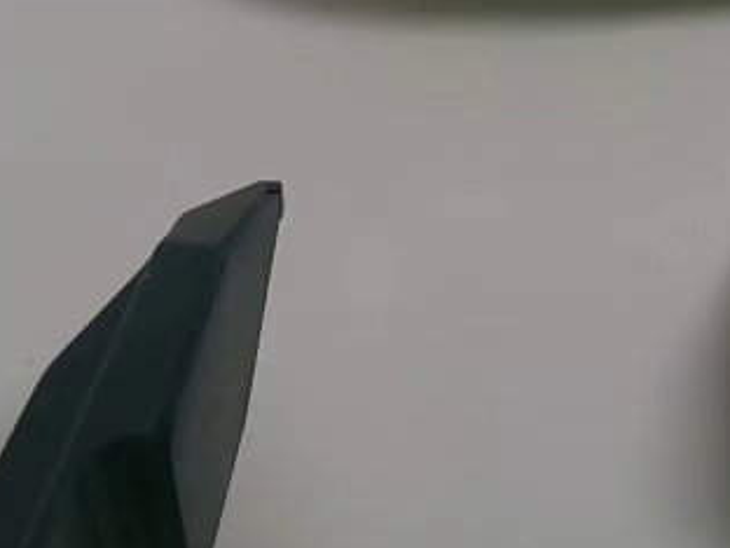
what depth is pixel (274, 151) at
Approx. 19.5 centimeters
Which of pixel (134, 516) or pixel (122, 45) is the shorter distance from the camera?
Pixel (134, 516)
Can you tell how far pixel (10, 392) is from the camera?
Approx. 18.7 centimeters
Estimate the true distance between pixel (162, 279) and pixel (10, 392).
Approx. 10.5 centimeters
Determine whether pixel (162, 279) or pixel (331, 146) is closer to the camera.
Pixel (162, 279)
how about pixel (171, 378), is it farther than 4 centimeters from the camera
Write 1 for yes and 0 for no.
1
